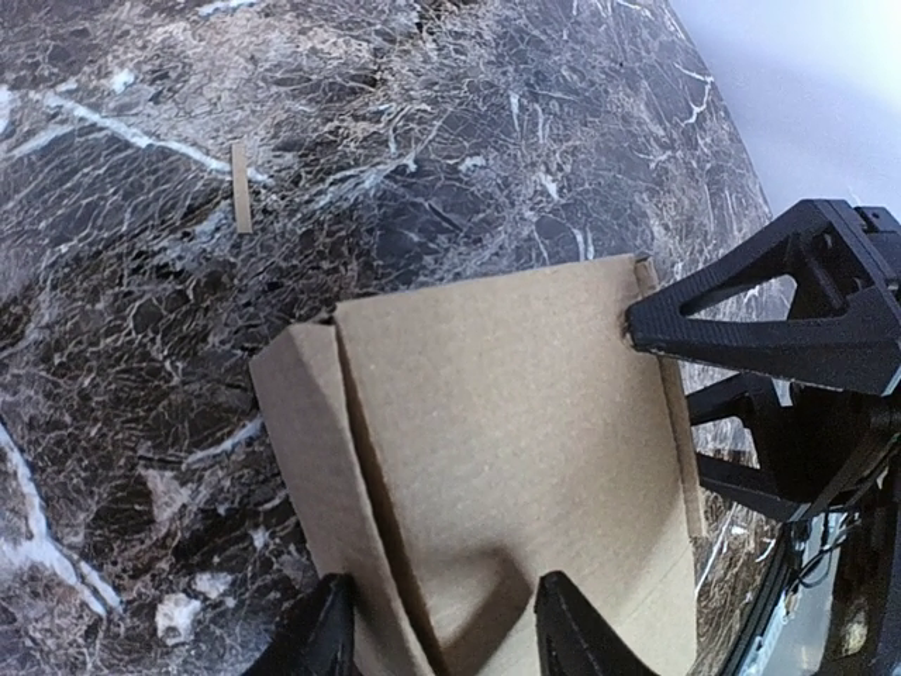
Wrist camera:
Question: Up or down, and how much, to bring the fingers in line with the plain brown paper box @ 476,440 in the wrist camera picture? I need it in inches.
Answer: up: 1.2 in

Question: fingertips to the plain brown paper box @ 476,440, forward component along the gripper's pointing direction only? I need it in inches.
Answer: about 0.7 in

Question: Tell me the sideways offset of the plain brown paper box @ 476,440 relative to the end effector. I need it in inches.
Answer: right: 0.2 in

